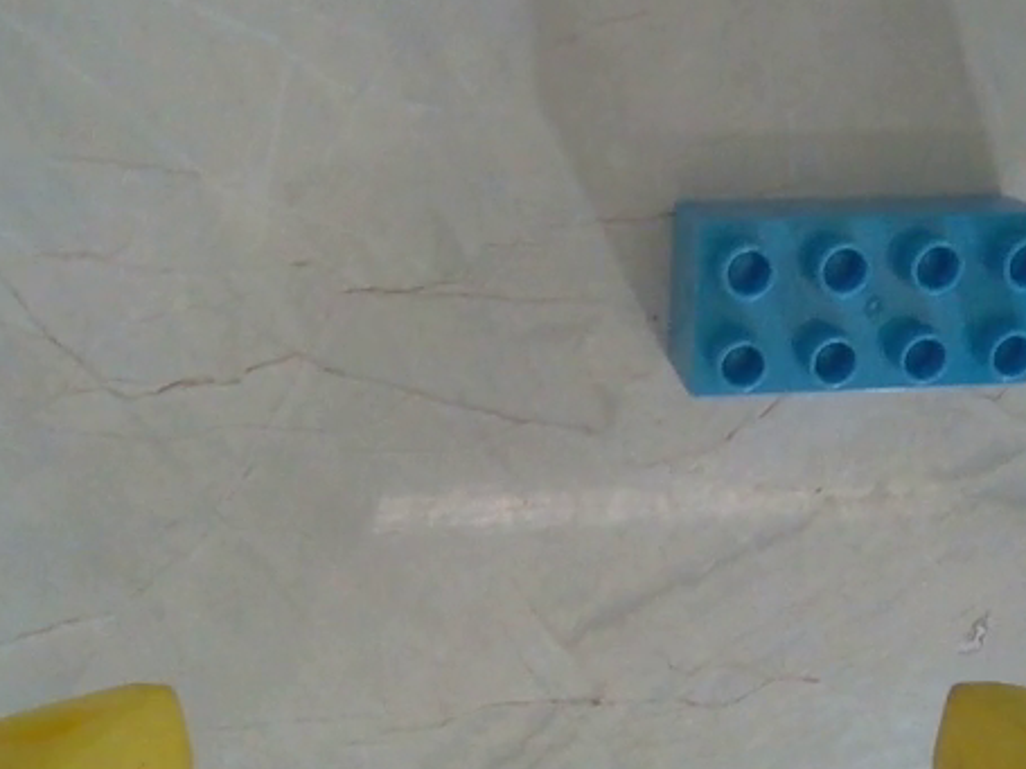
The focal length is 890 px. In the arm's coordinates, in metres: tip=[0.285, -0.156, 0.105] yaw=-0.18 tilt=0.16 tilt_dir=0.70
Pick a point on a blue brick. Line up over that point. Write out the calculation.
Blue brick: at (801, 296)
Where the gripper would land: (512, 429)
Error right in the image ≈ 0.047 m
Error up in the image ≈ 0.030 m
Image right, in the arm's axes = (cos(yaw), sin(yaw)) = (cos(-0.18), sin(-0.18)) = (0.984, -0.179)
Image up, in the arm's axes = (-sin(yaw), cos(yaw)) = (0.179, 0.984)
Move = error right * image right + error up * image up = 0.047 * (0.984, -0.179) + 0.030 * (0.179, 0.984) = (0.052, 0.021) m
Goal = tip + move = (0.285, -0.156) + (0.052, 0.021) = (0.337, -0.135) m
Distance to move = sqrt(0.052^2 + 0.021^2) = 0.056 m
Lined up before moving (within 0.02 m)? 0.056 >= 0.02, so no
